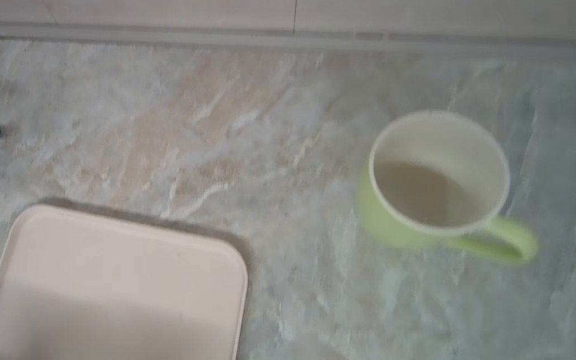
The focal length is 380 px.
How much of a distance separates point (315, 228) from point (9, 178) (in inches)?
14.55

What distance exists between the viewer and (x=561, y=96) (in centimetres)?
45.2

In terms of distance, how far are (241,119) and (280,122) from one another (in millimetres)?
44

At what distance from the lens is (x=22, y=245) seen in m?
0.366

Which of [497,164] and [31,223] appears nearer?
[497,164]

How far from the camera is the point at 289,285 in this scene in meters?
0.374

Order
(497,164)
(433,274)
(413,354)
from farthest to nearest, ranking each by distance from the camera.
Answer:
(433,274) > (413,354) > (497,164)

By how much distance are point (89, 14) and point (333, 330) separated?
1.488ft

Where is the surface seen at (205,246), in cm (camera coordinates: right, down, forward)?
(-8.5, 6.4, 38.0)

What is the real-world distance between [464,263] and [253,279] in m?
0.184

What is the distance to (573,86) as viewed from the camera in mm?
457

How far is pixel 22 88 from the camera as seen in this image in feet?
1.435

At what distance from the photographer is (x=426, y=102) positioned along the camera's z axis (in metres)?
0.448

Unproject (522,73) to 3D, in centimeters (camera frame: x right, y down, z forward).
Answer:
(22.1, -9.9, 46.2)

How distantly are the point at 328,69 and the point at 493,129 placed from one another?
0.165 meters

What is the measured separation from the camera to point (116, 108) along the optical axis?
43.2 centimetres

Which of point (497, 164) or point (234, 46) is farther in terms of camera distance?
point (234, 46)

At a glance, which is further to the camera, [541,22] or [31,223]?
[541,22]

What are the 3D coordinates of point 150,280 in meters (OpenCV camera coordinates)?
(-0.140, 0.098, 0.364)

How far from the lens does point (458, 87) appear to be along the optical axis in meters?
0.455

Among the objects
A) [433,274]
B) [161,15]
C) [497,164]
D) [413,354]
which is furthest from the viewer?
[161,15]

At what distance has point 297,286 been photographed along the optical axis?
1.227 feet

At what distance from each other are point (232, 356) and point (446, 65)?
358mm
